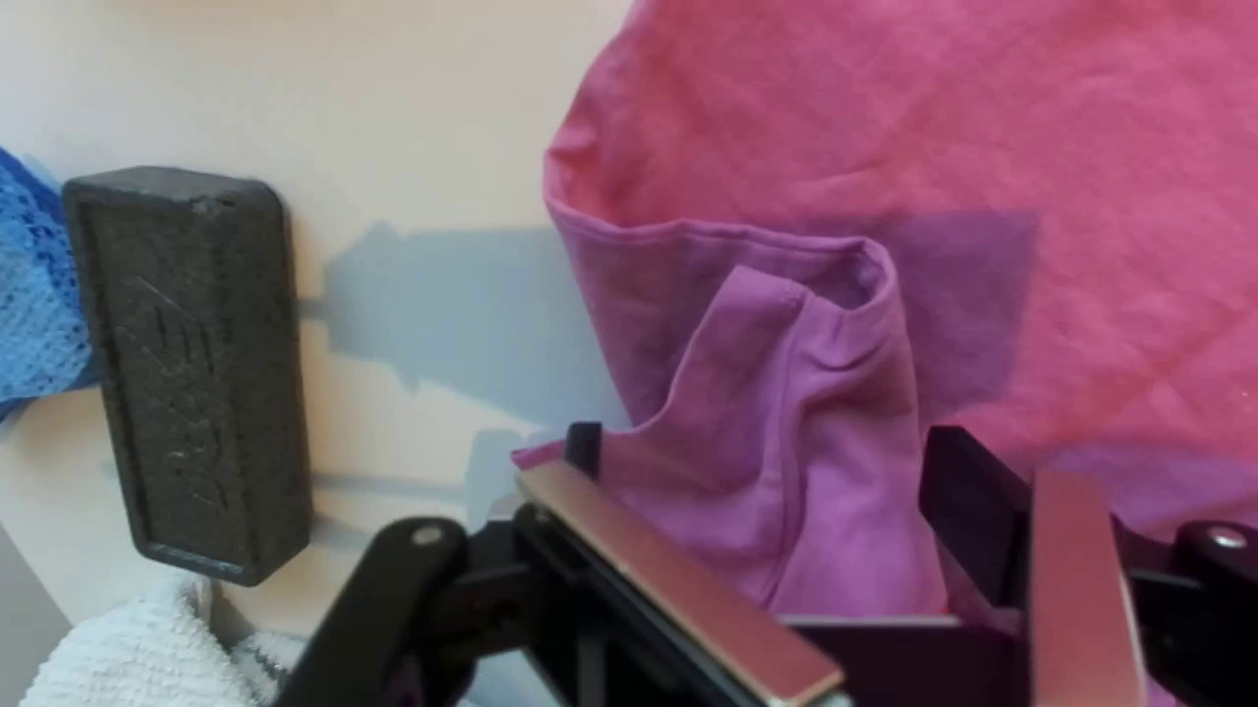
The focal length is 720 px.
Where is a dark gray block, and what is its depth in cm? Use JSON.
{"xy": [196, 373], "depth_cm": 20.6}
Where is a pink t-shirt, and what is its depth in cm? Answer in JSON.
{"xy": [854, 393], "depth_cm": 16.6}
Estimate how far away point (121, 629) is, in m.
0.26
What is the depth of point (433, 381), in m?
0.22
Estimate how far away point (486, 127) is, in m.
0.19
